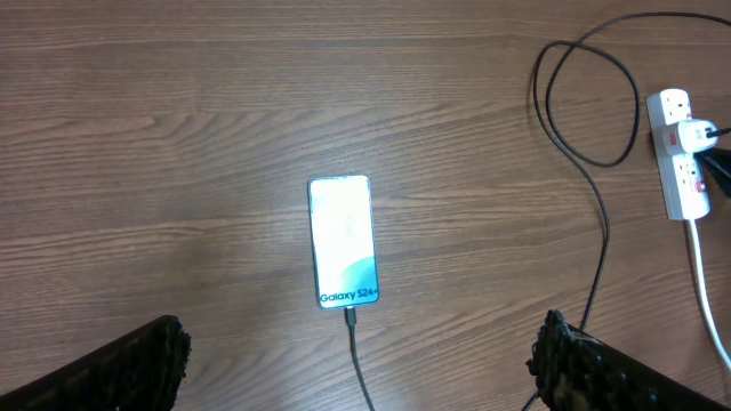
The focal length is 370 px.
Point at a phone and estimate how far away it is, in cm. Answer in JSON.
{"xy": [340, 216], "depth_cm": 45.4}
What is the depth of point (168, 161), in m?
0.420
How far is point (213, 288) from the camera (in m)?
0.422
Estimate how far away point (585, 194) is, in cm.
55.4
